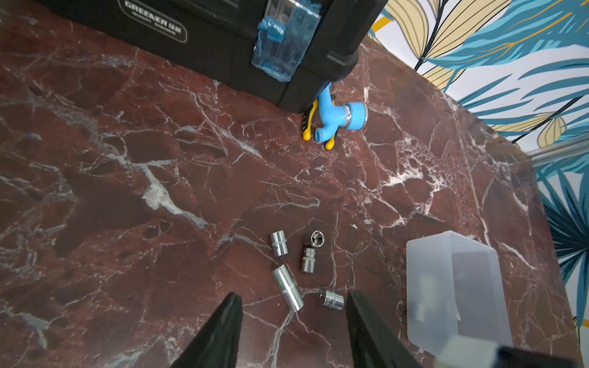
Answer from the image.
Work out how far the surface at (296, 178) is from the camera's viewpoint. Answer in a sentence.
From the viewpoint of this photo, the surface at (296, 178) is 28.4 cm away.
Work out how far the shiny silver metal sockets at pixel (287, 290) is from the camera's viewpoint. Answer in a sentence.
From the viewpoint of this photo, the shiny silver metal sockets at pixel (287, 290) is 22.4 cm away.
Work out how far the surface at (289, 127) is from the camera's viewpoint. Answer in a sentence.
From the viewpoint of this photo, the surface at (289, 127) is 30.2 cm away.
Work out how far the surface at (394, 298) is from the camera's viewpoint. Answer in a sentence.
From the viewpoint of this photo, the surface at (394, 298) is 29.4 cm away.
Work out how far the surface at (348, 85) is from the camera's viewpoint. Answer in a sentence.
From the viewpoint of this photo, the surface at (348, 85) is 38.4 cm away.
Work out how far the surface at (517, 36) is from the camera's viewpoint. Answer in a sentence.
From the viewpoint of this photo, the surface at (517, 36) is 43.8 cm away.
